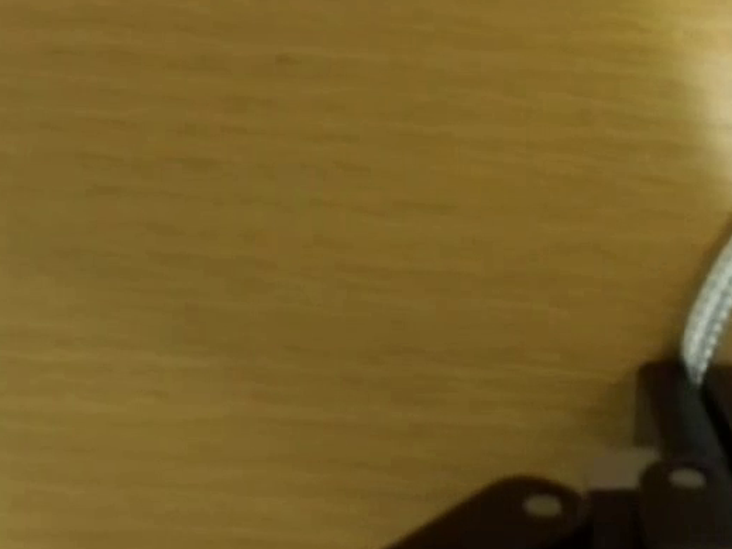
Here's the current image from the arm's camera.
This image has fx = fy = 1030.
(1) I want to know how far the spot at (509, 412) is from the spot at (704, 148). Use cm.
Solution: distance from the spot at (509, 412) to the spot at (704, 148) is roughly 5 cm
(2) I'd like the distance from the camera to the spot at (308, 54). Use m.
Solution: In this image, the depth of the spot at (308, 54) is roughly 0.16 m.
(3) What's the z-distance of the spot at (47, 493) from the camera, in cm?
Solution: Along the camera's viewing axis, the spot at (47, 493) is 19 cm out.
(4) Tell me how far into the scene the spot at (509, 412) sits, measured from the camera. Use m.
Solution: Seen from the camera, the spot at (509, 412) lies at a depth of 0.17 m.
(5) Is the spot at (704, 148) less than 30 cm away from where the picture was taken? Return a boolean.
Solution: True
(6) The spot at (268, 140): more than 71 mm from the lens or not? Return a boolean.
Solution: True
